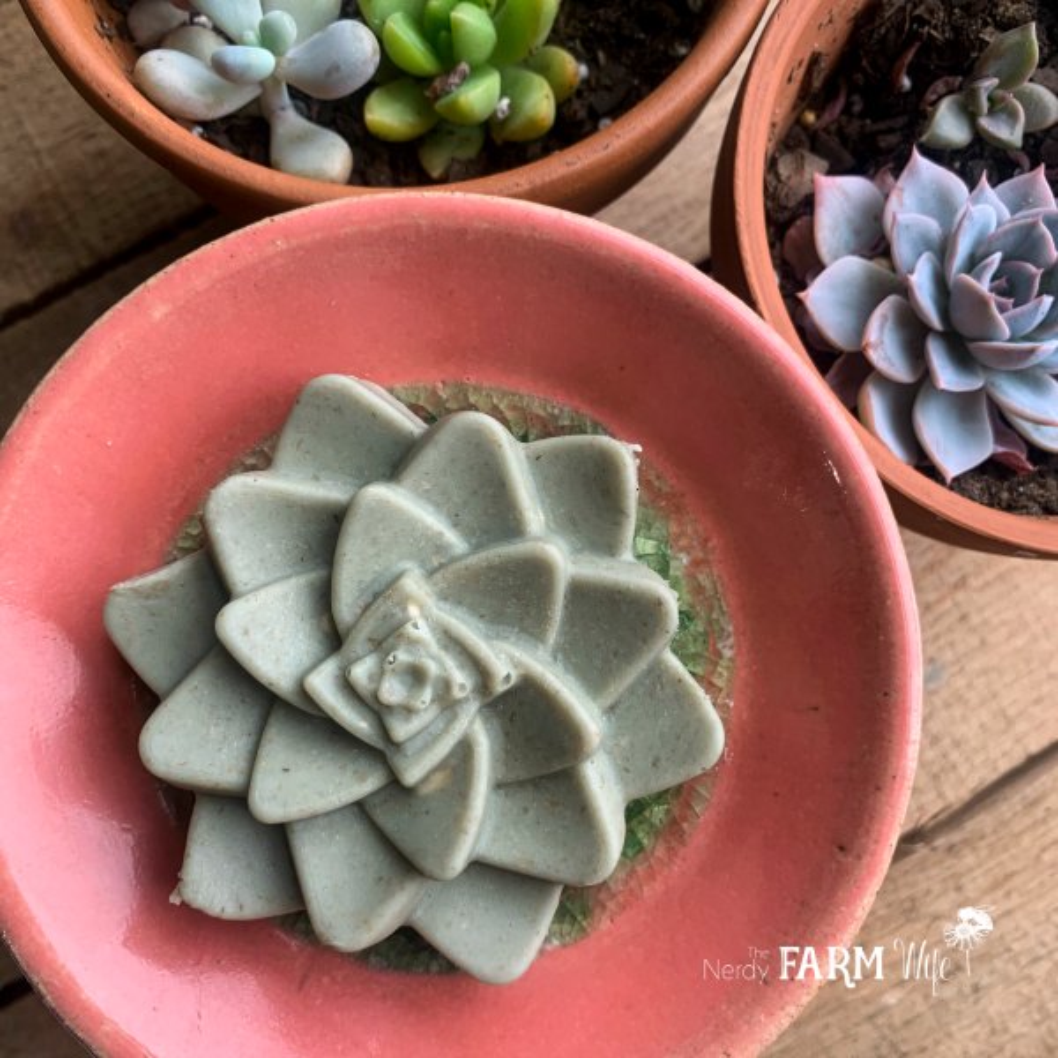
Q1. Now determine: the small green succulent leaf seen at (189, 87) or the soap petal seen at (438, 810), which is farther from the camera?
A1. The small green succulent leaf

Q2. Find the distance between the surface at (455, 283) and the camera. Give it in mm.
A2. Roughly 231 millimeters

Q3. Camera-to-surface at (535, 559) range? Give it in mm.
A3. Roughly 200 millimeters

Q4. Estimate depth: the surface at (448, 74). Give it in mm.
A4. Roughly 268 millimeters

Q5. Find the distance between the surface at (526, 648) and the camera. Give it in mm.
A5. Roughly 203 millimeters

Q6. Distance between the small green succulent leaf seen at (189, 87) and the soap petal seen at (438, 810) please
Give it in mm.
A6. Roughly 133 millimeters

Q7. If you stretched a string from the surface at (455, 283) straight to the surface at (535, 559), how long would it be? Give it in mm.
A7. Roughly 50 millimeters

